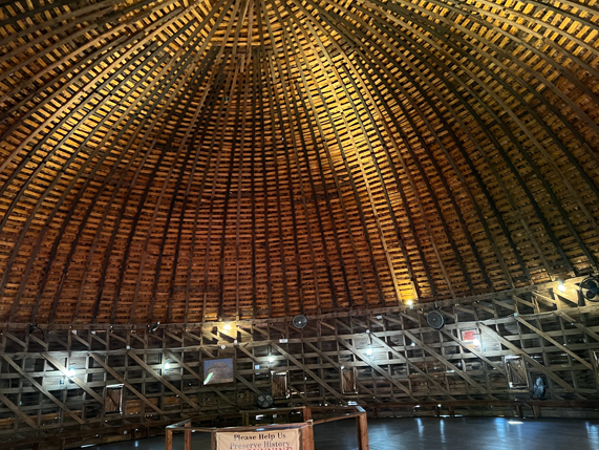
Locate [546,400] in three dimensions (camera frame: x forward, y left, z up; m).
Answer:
(15.08, -8.62, -6.13)

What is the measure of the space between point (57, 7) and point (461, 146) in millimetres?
12200

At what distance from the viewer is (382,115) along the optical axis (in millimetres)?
14657

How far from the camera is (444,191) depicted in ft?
51.8

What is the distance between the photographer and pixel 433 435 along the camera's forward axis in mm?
12952

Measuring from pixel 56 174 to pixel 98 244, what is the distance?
3469 mm

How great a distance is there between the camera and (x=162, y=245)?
17.7 m

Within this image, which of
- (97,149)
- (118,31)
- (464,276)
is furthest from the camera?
(464,276)

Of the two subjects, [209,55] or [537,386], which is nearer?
[209,55]

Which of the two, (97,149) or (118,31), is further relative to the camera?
(97,149)

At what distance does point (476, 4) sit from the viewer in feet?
35.3

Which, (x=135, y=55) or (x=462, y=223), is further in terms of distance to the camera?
(x=462, y=223)

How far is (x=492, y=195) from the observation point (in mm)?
15033

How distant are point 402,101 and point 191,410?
47.5 feet

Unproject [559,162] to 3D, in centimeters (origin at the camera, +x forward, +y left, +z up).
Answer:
(1319, -797, 193)

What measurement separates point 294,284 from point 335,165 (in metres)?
5.75

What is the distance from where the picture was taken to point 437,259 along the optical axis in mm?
16925

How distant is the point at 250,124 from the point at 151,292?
8.31 metres

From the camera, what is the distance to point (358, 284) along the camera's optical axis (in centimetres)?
1853

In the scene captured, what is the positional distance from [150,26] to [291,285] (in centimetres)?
1159

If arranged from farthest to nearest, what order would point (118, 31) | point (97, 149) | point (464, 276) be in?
point (464, 276), point (97, 149), point (118, 31)

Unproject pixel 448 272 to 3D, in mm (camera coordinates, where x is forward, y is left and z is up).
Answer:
(17080, -5900, -1869)

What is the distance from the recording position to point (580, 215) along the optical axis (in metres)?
13.7
